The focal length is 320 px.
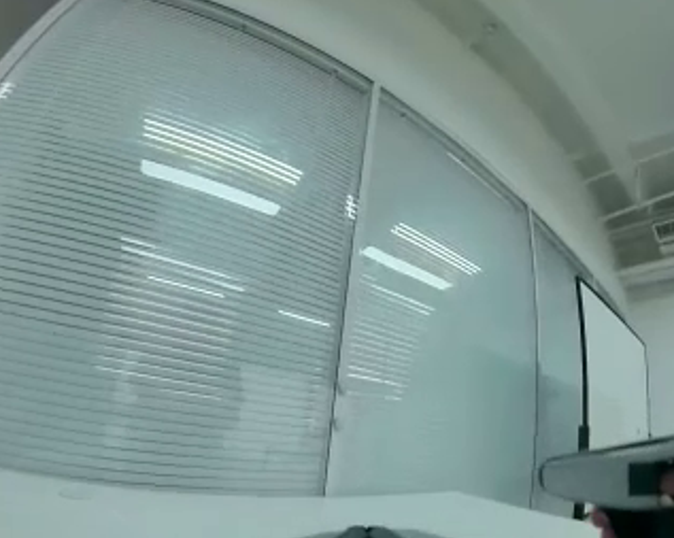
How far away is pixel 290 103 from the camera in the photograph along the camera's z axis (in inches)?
40.34

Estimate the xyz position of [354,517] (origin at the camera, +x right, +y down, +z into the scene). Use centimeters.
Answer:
(2.7, 46.5, 48.3)

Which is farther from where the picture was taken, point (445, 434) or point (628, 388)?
point (628, 388)

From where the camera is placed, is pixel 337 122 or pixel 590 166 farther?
pixel 590 166

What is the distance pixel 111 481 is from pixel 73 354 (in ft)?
0.853

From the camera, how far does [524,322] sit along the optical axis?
1.318 m

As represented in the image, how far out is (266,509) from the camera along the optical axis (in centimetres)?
48.0

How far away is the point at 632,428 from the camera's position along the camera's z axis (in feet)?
3.423

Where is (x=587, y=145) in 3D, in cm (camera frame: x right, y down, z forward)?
(193.8, -111.6, 221.4)

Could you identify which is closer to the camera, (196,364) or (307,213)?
(196,364)

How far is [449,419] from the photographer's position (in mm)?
917

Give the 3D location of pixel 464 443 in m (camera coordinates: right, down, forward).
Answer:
(0.436, 0.572, 0.917)

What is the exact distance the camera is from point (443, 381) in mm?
951

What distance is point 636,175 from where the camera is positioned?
2.125m

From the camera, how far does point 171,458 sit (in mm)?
532

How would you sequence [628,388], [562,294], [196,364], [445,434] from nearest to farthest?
1. [196,364]
2. [445,434]
3. [628,388]
4. [562,294]

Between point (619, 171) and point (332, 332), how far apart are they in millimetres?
2896

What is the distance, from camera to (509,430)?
105.9 cm

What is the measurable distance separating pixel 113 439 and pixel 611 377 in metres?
1.619

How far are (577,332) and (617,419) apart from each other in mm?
749

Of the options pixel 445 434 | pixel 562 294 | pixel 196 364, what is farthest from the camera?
pixel 562 294

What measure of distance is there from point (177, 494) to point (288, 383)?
341 mm

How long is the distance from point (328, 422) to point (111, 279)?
0.588 meters
